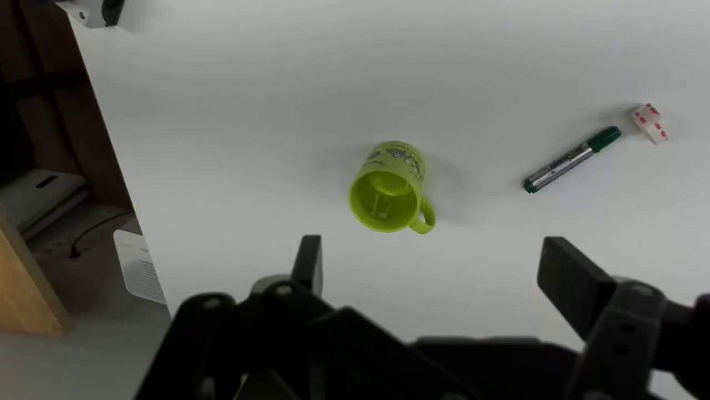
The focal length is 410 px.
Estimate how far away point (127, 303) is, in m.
1.283
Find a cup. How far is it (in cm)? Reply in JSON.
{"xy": [388, 200], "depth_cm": 56.3}
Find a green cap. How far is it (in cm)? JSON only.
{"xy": [602, 139], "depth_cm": 46.9}
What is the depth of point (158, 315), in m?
1.241
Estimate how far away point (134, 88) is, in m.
0.597
